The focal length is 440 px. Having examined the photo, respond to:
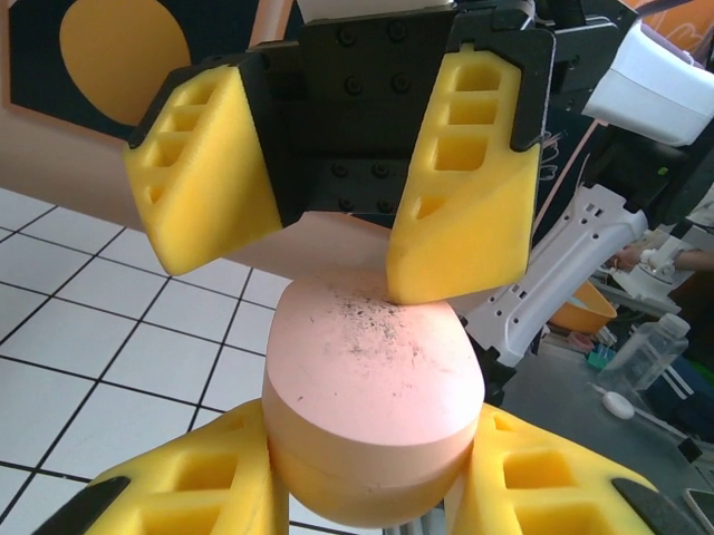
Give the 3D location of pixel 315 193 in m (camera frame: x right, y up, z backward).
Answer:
(-0.016, 0.031, -0.176)

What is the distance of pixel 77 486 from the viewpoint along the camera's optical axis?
0.35 m

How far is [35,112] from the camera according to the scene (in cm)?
64.6

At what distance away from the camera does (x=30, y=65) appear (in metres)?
0.62

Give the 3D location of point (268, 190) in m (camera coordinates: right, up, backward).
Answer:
(-0.030, 0.028, -0.153)

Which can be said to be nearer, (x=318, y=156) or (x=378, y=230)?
(x=318, y=156)

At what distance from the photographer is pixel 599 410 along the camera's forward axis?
722 millimetres

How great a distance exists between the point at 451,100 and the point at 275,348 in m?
0.07

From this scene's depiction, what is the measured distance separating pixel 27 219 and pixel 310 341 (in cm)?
69.1

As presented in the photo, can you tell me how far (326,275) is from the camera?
9.8 cm

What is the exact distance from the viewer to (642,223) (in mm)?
401

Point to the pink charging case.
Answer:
[373, 379]

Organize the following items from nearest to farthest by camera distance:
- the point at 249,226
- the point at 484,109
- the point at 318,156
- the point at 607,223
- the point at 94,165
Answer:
the point at 484,109
the point at 249,226
the point at 318,156
the point at 607,223
the point at 94,165

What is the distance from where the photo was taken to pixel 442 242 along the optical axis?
0.09 meters

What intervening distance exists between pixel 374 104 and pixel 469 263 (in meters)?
0.08

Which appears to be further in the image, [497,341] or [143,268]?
[143,268]

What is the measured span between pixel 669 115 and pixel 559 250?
143 millimetres

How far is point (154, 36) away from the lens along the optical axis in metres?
0.60
